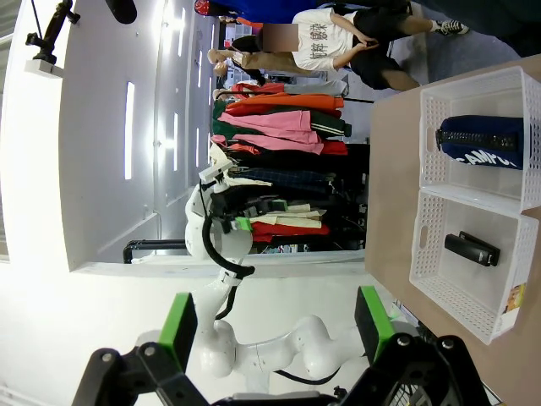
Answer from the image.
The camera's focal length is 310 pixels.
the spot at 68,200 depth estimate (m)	1.9
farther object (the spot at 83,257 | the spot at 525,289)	spot at 83,257
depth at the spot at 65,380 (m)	2.0
